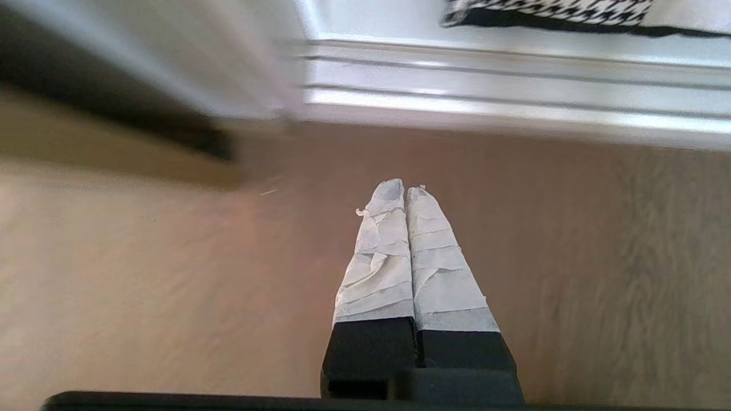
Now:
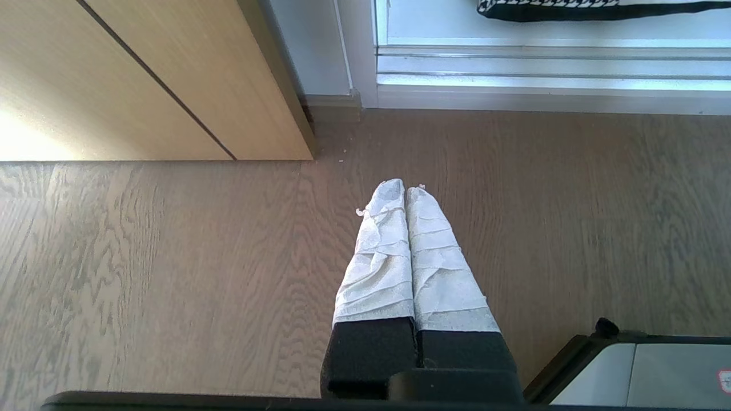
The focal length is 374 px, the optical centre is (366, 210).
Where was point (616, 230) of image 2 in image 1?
[578, 289]
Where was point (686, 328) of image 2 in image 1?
[626, 395]
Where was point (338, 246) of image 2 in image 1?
[266, 296]
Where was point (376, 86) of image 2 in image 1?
[306, 104]
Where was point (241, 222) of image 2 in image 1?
[154, 263]
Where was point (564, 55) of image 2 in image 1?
[557, 71]
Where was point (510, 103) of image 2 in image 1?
[481, 126]
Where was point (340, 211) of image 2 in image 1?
[268, 254]
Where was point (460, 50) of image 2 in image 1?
[422, 55]
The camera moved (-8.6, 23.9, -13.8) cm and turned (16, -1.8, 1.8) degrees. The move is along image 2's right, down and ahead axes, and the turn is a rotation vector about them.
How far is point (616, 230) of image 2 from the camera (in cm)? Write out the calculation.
Match in image 1: (578, 289)
Lens distortion: small
Without the rotation = (578, 289) rotated by (-16, 1.8, -1.8) degrees = (622, 403)
Shift in y = 403 - 230 = 173 px
Pixels from centre = 403 - 210 = 193 px
Depth = (focal length * move down - pixels from centre * move ahead) / shift = (374 * 23.9 - 193 * (-13.8)) / 173 = (8938.6 - (-2663.4)) / 173 = 11602 / 173 = 67.1 cm
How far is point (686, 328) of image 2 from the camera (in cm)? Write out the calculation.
Match in image 1: (626, 395)
Lens distortion: small
Without the rotation = (626, 395) rotated by (-16, 1.8, -1.8) degrees = (711, 547)
Shift in y = 547 - 328 = 219 px
Pixels from centre = 547 - 210 = 337 px
Depth = (focal length * move down - pixels from centre * move ahead) / shift = (374 * 23.9 - 337 * (-13.8)) / 219 = (8938.6 - (-4650.6)) / 219 = 13589.2 / 219 = 62.1 cm
